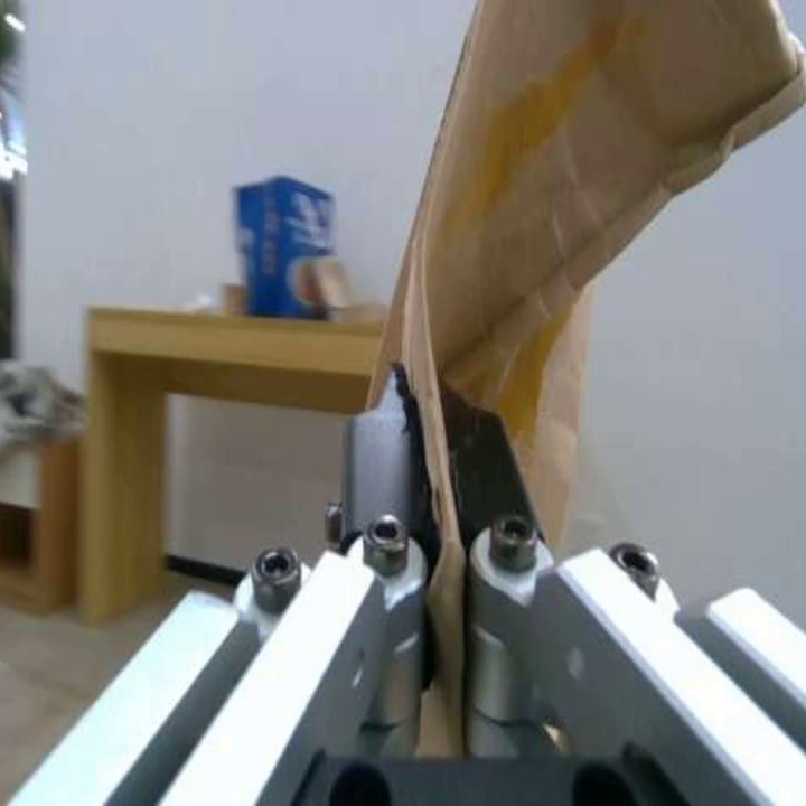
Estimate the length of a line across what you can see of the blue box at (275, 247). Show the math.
Actual size ≈ 30.0 cm
Opposite edges: (240, 247), (333, 247)
Size in the image = 333 - 240 = 93 px
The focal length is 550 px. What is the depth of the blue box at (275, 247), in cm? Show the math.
Distance = focal length * actual size / size in the image = 550 * 30.0 / 93 = 177.4 cm
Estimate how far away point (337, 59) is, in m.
1.957
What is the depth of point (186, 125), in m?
2.180
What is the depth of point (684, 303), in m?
1.666
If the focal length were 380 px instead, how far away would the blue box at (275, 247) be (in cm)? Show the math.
Distance = focal length * actual size / size in the image = 380 * 30.0 / 93 = 122.6 cm
